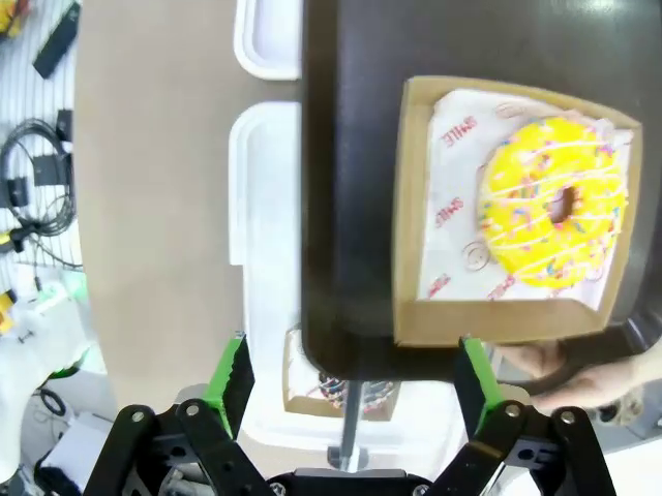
Judging by eye, the spot at (174, 76) is 37.5 cm from the camera.
Looking through the camera, the spot at (152, 407) is about 52.9 cm away.
The estimated depth of the spot at (287, 163) from the camera is 39.5 cm.
Of the spot at (63, 306) and the spot at (127, 33), the one nearer the lens is the spot at (127, 33).
